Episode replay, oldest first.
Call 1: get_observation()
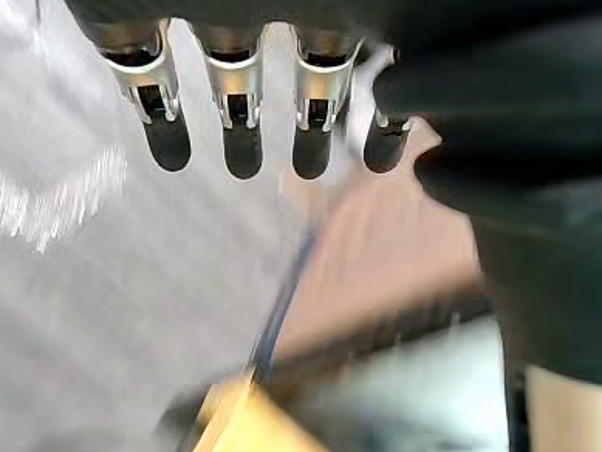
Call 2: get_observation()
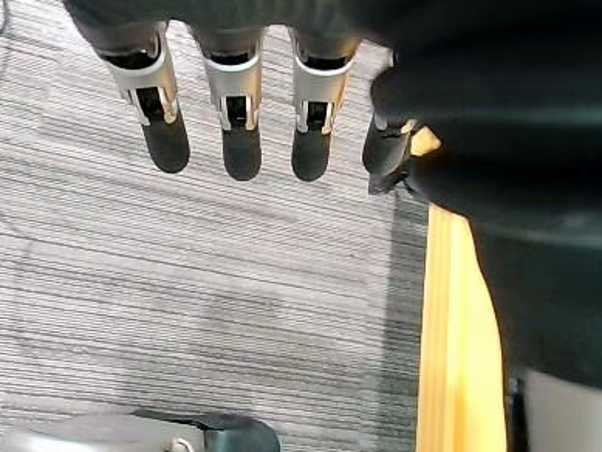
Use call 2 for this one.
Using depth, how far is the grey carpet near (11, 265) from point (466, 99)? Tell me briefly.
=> I get 60.8 centimetres.
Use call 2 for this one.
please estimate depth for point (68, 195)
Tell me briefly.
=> About 57.8 centimetres.
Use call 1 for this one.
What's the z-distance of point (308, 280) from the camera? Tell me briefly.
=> About 87.1 centimetres.
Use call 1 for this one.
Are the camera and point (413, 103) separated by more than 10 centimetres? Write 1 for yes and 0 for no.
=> 0
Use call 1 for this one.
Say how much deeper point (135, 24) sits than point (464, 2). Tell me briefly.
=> 4.1 centimetres more distance.
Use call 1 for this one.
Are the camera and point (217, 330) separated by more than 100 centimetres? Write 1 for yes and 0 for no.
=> 0
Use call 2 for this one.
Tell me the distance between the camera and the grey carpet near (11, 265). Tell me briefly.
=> Around 54.2 centimetres.
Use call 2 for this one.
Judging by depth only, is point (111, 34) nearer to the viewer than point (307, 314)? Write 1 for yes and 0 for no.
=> 1
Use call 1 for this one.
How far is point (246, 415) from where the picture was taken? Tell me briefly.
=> I'd estimate 49.0 centimetres.
